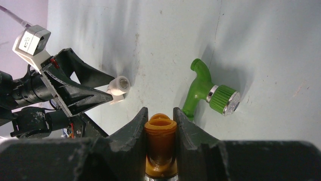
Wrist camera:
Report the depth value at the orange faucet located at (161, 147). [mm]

106 millimetres

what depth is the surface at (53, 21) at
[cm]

58.3 centimetres

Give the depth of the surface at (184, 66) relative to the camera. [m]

0.278 metres

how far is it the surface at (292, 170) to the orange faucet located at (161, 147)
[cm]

8.4 centimetres

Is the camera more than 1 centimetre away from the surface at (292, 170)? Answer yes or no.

yes

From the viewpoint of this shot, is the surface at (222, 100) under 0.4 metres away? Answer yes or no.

yes

